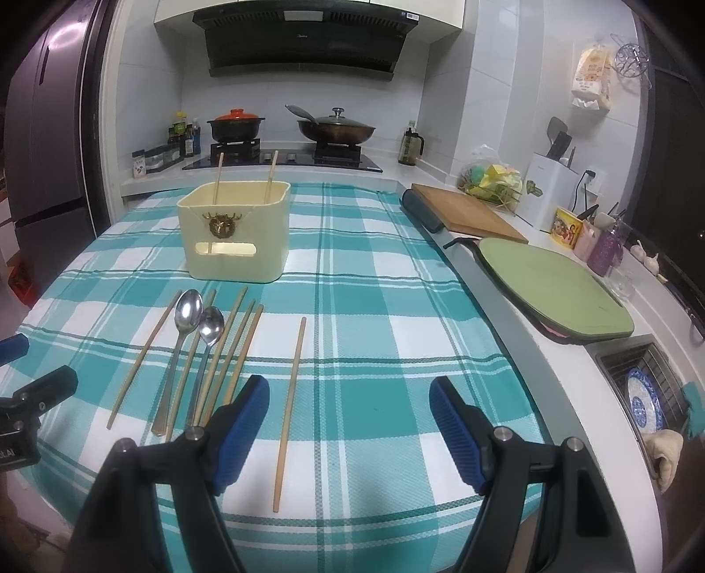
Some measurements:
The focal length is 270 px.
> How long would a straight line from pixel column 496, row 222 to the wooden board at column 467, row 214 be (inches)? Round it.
approx 3 in
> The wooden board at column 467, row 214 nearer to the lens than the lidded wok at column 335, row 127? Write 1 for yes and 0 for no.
1
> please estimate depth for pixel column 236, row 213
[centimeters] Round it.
The camera is 32 cm from pixel column 236, row 213.
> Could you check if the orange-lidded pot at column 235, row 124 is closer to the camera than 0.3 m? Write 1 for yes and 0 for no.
0
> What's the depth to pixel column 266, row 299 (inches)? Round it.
I'd estimate 14 in.
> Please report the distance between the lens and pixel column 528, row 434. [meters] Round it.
About 0.23 m.
